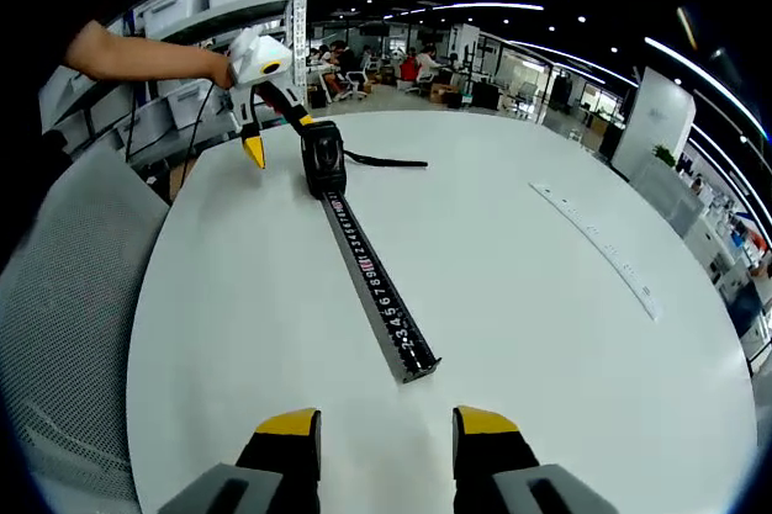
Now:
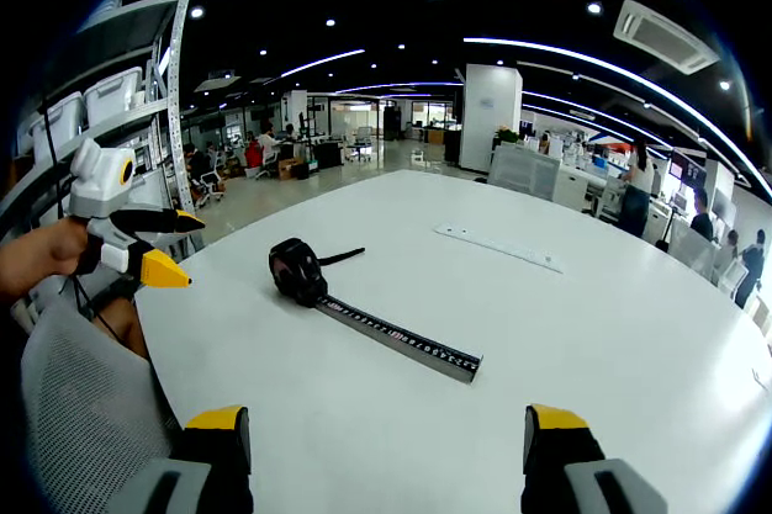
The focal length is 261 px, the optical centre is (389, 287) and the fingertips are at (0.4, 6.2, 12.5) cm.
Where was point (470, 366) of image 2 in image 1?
[417, 362]
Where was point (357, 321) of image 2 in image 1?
[343, 228]
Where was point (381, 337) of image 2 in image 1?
[350, 259]
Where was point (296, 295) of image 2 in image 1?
[310, 181]
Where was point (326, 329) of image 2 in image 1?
[311, 226]
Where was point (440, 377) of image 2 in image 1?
[376, 350]
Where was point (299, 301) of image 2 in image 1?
[310, 187]
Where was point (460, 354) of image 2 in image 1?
[418, 336]
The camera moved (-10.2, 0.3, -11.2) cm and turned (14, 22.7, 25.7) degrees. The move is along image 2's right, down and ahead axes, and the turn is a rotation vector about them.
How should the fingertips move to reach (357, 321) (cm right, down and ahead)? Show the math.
Match in image 1: (343, 228)
Lens distortion: small
With the camera's turn undone = (343, 228) rotated by (-14, -22.7, -25.7) degrees = (216, 342)
Shift in x = 216 − 357 = -141 px
Pixels from centre = 216 − 389 = -173 px
Depth = (focal length × move right − pixels from centre × move ahead) / shift = (261 × (-10.2) − (-173) × (-11.2)) / (-141) = (-2662.2 − 1937.6) / (-141) = -4599.8 / (-141) = 32.6 cm
Right of the camera = (x − centre x) × depth / focal length = (357 − 389) × 32.6 / 261 = -4.0 cm
Down from the camera = (y − centre y) × depth / focal length = (321 − 287) × 32.6 / 261 = 4.2 cm
Offset = (right, down, depth) − fingertips = (-4.0, 4.2, 32.6) − (0.4, 6.2, 12.5) = (-4.4, -2.0, 20.1) cm
Between the fingers? no
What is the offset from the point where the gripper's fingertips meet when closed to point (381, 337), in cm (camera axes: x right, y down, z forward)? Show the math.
Match in image 1: (350, 259)
Lens distortion: small
With the camera's turn undone = (350, 259) rotated by (-14, -22.7, -25.7) degrees = (238, 372)
Shift in x = 238 − 381 = -143 px
Pixels from centre = 238 − 389 = -151 px
Depth = (focal length × move right − pixels from centre × move ahead) / shift = (261 × (-10.2) − (-151) × (-11.2)) / (-143) = (-2662.2 − 1691.2) / (-143) = -4353.4 / (-143) = 30.4 cm
Right of the camera = (x − centre x) × depth / focal length = (381 − 389) × 30.4 / 261 = -0.9 cm
Down from the camera = (y − centre y) × depth / focal length = (337 − 287) × 30.4 / 261 = 5.8 cm
Offset = (right, down, depth) − fingertips = (-0.9, 5.8, 30.4) − (0.4, 6.2, 12.5) = (-1.3, -0.4, 17.9) cm
Between the fingers? no
